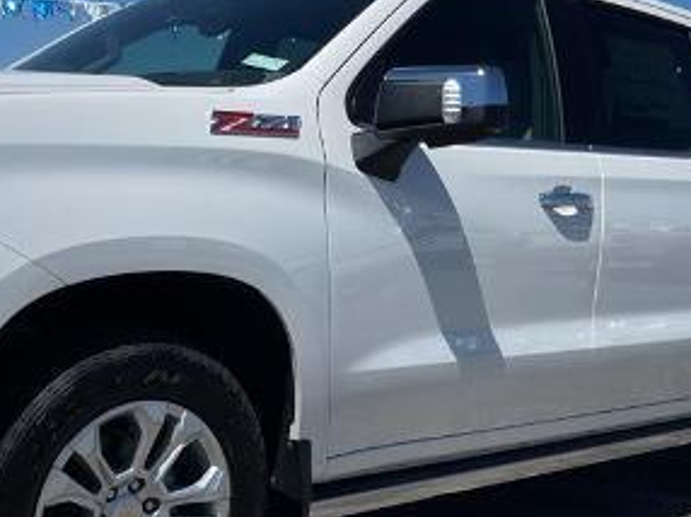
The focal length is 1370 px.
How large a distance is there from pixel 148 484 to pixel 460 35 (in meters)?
1.77

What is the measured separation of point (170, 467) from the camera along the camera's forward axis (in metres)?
3.31

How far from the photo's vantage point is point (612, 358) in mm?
4587

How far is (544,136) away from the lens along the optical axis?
4.44 meters

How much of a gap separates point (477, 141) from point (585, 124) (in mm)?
808

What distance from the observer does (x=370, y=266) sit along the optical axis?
146 inches

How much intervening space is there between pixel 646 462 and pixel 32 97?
15.0ft

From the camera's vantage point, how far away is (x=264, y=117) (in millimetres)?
3468

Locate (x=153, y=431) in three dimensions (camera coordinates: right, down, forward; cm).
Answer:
(-46, 41, 324)

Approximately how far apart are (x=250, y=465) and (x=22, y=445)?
701 mm

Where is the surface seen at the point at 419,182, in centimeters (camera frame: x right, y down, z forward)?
(20, -21, 383)

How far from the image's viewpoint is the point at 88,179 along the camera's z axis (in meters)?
3.07

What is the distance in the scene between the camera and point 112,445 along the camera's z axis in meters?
3.25

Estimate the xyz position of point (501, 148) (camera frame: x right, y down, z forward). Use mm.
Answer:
(460, -324, 4170)

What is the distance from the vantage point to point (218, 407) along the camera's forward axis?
11.0ft

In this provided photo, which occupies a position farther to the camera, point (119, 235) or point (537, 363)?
point (537, 363)

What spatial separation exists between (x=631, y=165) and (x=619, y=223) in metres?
0.23

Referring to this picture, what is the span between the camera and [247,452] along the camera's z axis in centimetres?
346

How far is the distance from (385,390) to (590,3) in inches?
68.9

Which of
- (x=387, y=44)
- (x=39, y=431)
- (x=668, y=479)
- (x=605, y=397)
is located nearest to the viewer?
(x=39, y=431)

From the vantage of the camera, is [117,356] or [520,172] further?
[520,172]

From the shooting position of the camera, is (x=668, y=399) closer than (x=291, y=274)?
No

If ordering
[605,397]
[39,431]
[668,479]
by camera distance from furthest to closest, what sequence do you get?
[668,479], [605,397], [39,431]
